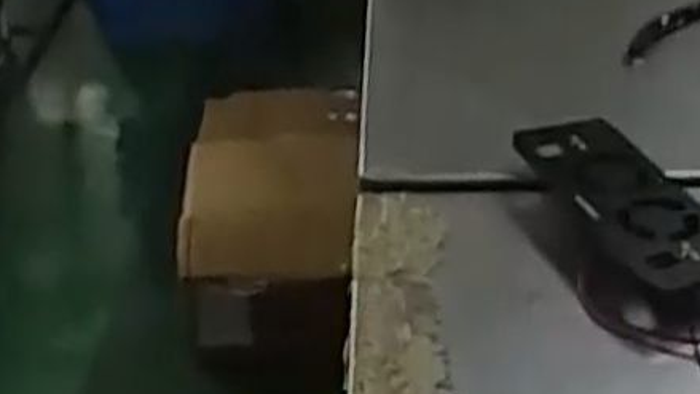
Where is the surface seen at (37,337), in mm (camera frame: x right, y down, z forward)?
(-492, 224, 1878)

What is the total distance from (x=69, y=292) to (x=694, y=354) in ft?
4.951

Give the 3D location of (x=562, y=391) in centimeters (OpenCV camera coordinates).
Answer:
(8.3, 7.6, 44.1)

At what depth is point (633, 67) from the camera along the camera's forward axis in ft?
2.351

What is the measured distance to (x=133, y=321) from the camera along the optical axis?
1791 mm

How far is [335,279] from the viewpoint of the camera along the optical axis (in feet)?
5.152

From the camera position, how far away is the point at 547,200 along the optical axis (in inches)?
22.32

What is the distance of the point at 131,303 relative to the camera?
178.4cm

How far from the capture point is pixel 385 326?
48.8cm

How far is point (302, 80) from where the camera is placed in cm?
217.5

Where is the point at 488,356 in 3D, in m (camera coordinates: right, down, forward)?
(0.056, 0.064, 0.461)

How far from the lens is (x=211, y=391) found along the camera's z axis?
173.0 centimetres

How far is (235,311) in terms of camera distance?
1.680 metres
